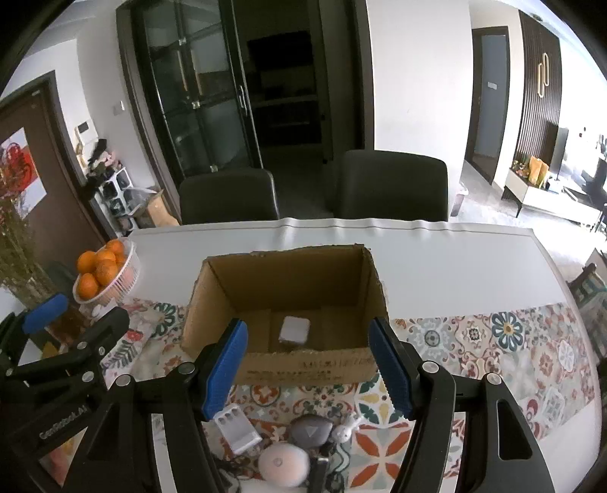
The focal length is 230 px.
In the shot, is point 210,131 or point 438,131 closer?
point 438,131

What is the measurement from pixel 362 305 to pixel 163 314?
422 mm

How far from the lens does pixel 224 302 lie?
371mm

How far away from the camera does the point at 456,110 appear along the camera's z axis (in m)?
0.924

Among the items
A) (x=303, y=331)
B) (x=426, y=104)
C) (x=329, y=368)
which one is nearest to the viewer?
(x=329, y=368)

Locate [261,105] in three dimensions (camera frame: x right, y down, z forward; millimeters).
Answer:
(-573, -1974, 2464)

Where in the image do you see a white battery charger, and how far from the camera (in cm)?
[237,428], 26.6 cm

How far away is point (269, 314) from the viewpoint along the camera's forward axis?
41.0cm

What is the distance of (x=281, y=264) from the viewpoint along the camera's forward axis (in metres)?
0.328

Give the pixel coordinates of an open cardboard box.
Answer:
[303, 364]

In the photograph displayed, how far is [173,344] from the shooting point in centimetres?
39.2

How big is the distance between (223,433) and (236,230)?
19.98 inches

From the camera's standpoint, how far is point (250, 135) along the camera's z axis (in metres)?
1.312

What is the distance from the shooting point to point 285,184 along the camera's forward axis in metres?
2.268

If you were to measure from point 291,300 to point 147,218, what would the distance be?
5.702 feet

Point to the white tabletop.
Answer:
(436, 258)

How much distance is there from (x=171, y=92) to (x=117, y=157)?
0.739 meters

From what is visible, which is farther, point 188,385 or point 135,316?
point 135,316

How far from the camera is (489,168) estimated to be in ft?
7.303

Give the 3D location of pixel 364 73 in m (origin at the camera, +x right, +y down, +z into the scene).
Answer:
(0.292, -0.962, 0.888)
